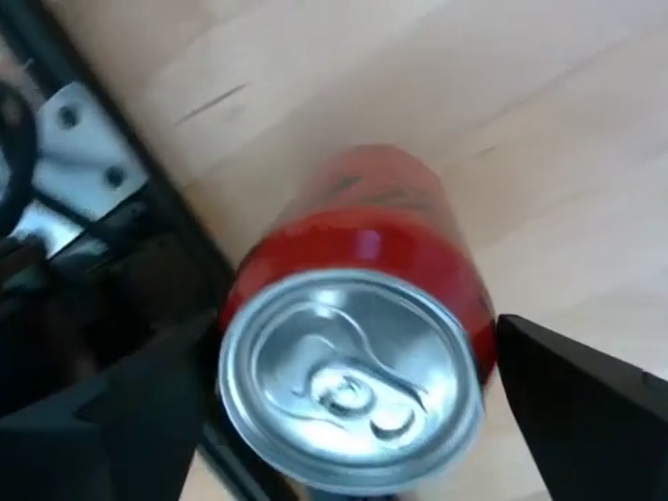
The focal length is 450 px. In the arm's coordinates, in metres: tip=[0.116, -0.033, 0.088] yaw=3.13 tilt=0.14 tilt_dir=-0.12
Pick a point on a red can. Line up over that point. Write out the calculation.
Red can: at (347, 279)
Spot straight below the gripper: (351, 334)
Gap right in the picture: about -0.001 m
Gap up in the picture: about 0.021 m
Picture right, in the arm's axes = (cos(yaw), sin(yaw)) = (cos(3.13), sin(3.13)) = (-1.000, 0.012)
Picture up, in the arm's axes = (-sin(yaw), cos(yaw)) = (-0.012, -1.000)
Move = gap right * picture right + gap up * picture up = -0.001 * (-1.000, 0.012) + 0.021 * (-0.012, -1.000) = (0.001, -0.021) m
Goal = tip + move = (0.116, -0.033) + (0.001, -0.021) = (0.117, -0.054) m
Length of the move = sqrt(0.001^2 + (-0.021)^2) = 0.021 m
Lined up before the move (within 0.02 m)? 0.021 >= 0.02, so no
